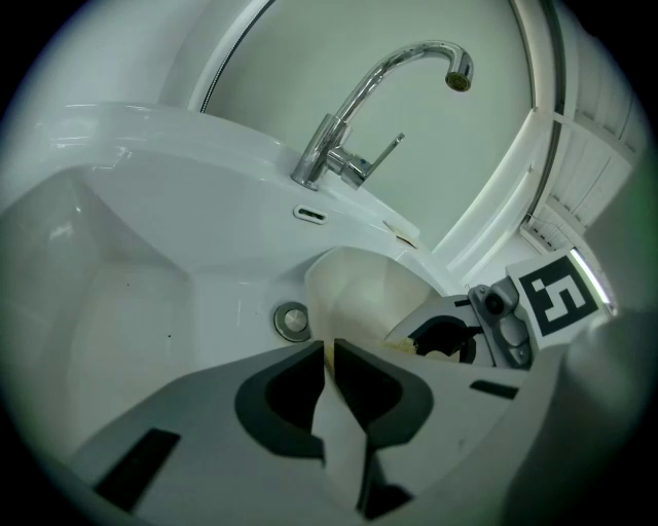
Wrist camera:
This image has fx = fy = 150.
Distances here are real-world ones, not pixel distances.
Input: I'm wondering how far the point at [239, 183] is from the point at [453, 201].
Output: about 1189mm
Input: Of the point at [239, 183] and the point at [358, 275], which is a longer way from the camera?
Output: the point at [358, 275]
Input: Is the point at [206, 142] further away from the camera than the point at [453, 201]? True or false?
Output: false
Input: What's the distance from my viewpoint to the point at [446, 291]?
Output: about 305mm
